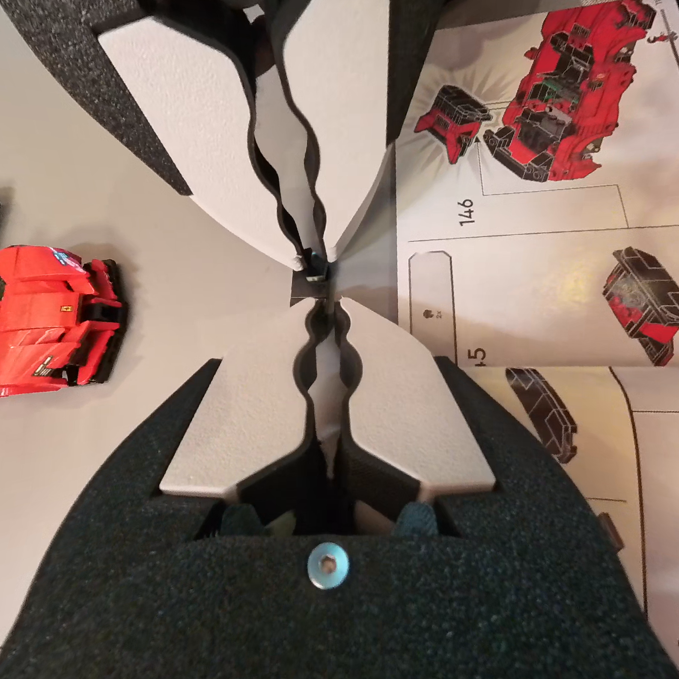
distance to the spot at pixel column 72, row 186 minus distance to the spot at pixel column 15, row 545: 42mm
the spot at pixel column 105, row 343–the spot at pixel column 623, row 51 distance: 271mm
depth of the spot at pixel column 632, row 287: 129mm
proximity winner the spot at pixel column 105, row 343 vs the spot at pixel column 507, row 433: the spot at pixel column 507, row 433
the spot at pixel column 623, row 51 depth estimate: 153mm
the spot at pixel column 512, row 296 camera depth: 136mm
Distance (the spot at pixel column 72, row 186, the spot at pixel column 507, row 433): 251mm
